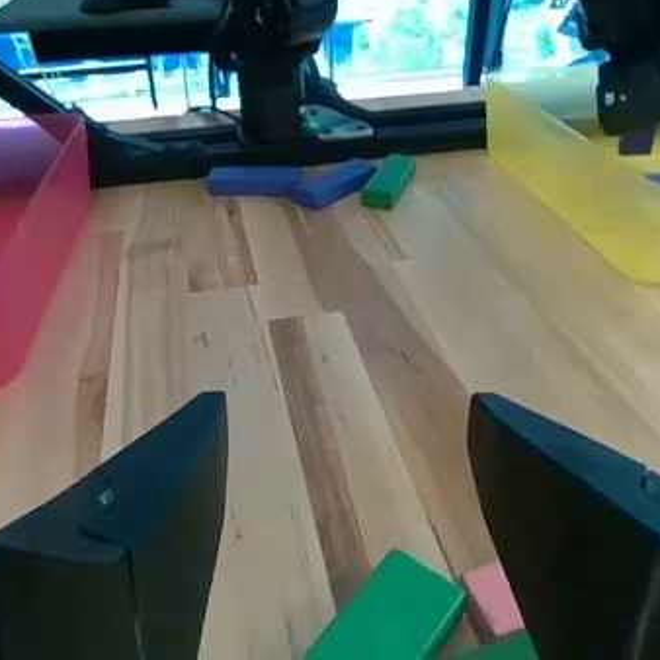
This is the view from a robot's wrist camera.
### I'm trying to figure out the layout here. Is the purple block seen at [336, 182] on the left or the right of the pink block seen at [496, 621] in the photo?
Left

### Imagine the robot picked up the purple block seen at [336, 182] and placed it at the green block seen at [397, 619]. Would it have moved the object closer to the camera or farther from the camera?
Closer

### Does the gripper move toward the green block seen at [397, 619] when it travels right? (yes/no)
Yes

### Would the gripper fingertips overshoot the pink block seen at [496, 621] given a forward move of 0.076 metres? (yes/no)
Yes

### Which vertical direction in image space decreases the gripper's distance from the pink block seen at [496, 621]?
Down

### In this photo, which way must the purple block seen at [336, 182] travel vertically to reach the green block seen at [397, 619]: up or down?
Down

